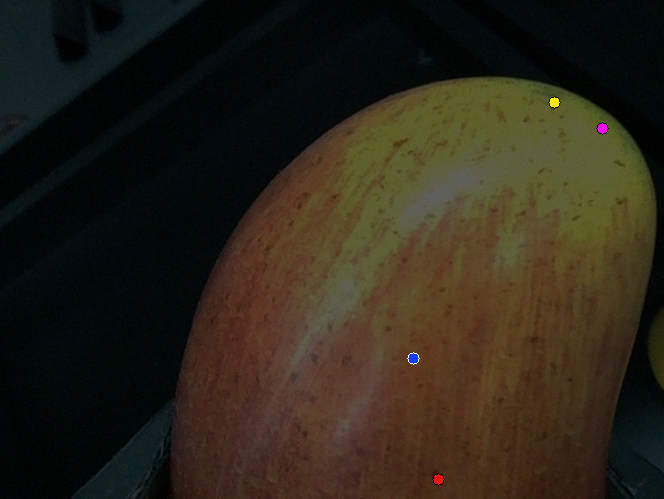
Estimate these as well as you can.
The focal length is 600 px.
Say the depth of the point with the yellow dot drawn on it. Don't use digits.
eight centimetres
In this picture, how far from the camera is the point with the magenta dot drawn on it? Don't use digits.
seven centimetres
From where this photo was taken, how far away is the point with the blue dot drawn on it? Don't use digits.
six centimetres
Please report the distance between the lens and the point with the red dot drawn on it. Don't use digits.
six centimetres
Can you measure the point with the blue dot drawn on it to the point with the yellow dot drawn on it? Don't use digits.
four centimetres
